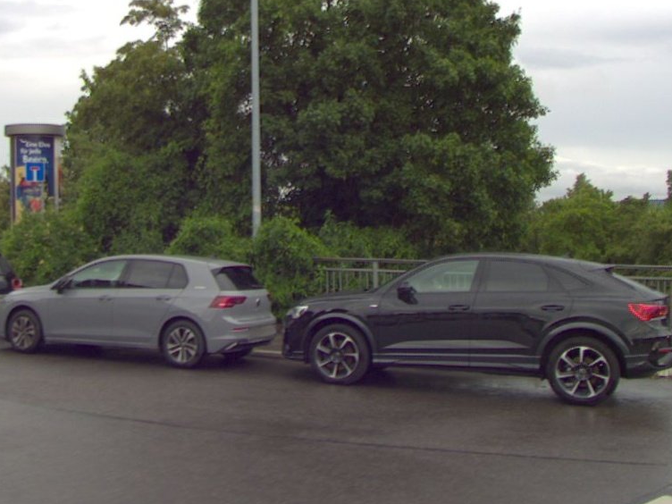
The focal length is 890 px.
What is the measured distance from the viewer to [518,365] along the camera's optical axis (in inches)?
401

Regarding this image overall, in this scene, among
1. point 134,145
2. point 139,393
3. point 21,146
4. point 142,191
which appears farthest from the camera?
point 21,146

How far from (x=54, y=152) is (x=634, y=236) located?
118ft

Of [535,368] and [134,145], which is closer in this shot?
[535,368]

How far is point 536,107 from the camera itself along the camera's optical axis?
17.8 metres

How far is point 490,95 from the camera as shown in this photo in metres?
16.9

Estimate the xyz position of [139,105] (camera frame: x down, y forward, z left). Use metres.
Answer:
(-3.42, 20.91, 4.70)

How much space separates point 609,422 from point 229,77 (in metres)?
10.3

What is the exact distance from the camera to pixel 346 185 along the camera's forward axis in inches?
753

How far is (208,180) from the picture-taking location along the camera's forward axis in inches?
827

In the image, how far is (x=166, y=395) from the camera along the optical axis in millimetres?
8946

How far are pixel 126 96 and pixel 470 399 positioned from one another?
508 inches

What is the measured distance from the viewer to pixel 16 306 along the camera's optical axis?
493 inches

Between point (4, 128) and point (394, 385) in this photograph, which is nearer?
point (394, 385)

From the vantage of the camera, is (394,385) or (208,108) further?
(208,108)

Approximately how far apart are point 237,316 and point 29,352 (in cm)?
324

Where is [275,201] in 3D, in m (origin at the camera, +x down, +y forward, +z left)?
(-1.04, 19.13, 1.32)

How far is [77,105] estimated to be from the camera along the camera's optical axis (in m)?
19.8

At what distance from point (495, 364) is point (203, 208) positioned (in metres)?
9.04

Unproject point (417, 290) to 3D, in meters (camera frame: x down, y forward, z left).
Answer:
(0.43, 10.52, -0.90)

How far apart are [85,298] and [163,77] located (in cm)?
896

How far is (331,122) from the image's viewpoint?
16.1 m

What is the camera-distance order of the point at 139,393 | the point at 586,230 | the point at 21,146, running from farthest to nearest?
the point at 586,230 → the point at 21,146 → the point at 139,393
